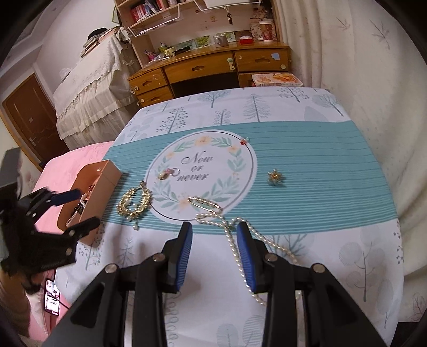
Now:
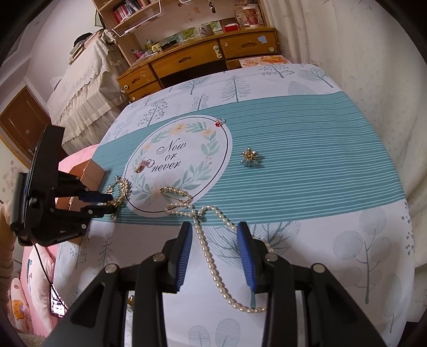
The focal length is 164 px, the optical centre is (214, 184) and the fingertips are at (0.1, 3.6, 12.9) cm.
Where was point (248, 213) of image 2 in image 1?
[273, 225]
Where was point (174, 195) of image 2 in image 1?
[204, 206]
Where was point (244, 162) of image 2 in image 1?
[269, 182]
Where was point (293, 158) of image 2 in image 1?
[310, 181]
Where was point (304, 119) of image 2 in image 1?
[318, 145]
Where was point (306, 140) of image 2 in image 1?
[321, 165]
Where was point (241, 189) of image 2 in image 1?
[267, 205]
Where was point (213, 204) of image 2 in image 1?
[242, 216]
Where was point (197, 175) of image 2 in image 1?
[226, 189]
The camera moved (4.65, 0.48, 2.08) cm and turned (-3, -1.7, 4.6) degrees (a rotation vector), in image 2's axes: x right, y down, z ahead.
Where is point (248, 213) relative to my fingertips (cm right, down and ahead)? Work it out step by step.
In image 1: (273, 225)
Lens distortion: too large to triangulate
Estimated depth ≈ 16.7 cm
Right of the camera ≈ 3.6 cm
Down from the camera ≈ 3.1 cm
From the fingertips = (right, down, depth) − fingertips = (3.6, 3.1, 16.7) − (0.1, 3.6, 12.9) = (3.5, -0.5, 3.8) cm
If I closed now, would that point be between the fingertips? no
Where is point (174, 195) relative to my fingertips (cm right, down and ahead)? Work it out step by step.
In image 1: (204, 206)
Lens distortion: small
With the camera's turn undone = (204, 206) rotated by (3, 1.7, -4.6) degrees = (210, 198)
Disparity in x = 210 − 174 = 36 px
Pixels from centre = 210 − 214 = -4 px
Depth = (focal length × move right − pixels from centre × move ahead) / disparity = (164 × 4.65 − (-4) × 2.08) / 36 = (762.6 − (-8.32)) / 36 = 770.92 / 36 = 21.4 cm
Right of the camera ≈ -5.3 cm
Down from the camera ≈ 1.6 cm
From the fingertips = (right, down, depth) − fingertips = (-5.3, 1.6, 21.4) − (0.1, 3.6, 12.9) = (-5.4, -2.0, 8.5) cm
If I closed now, would that point be between the fingertips? no
